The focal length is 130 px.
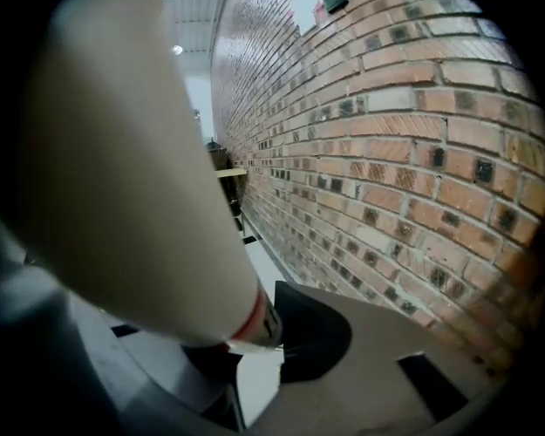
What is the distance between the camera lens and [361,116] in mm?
249

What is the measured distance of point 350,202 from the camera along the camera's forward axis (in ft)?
1.190

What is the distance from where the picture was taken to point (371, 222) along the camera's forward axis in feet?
1.027

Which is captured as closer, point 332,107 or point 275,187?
point 332,107

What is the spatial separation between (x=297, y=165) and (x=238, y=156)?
1.195m

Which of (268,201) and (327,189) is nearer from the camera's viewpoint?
(327,189)

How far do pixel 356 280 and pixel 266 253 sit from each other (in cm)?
88.6

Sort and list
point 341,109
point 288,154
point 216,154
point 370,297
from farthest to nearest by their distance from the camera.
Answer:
point 216,154 → point 288,154 → point 370,297 → point 341,109

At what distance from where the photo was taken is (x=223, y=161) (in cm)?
181.3

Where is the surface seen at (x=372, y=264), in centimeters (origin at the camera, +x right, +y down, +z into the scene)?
(29.5, 13.7, 32.3)

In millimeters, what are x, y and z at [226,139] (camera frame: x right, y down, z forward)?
(-815, -1407, 2057)

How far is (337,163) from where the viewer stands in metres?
0.365

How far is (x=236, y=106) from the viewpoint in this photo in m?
1.138

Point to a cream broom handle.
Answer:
(134, 188)

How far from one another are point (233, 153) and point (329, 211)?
173.4cm

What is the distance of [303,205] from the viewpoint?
1.906 feet

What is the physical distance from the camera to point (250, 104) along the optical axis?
32.00 inches

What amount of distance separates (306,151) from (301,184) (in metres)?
0.142
